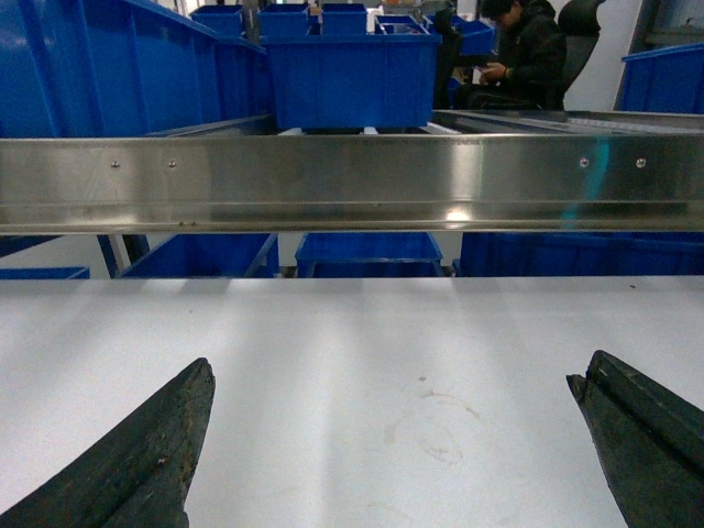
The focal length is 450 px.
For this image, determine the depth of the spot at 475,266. 97.0 cm
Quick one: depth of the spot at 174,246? 140.1 cm
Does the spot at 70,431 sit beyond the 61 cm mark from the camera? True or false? False
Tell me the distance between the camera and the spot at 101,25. 46.7 cm
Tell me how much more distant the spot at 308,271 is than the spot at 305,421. 79.2 cm
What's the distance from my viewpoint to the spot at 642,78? 114.4 cm
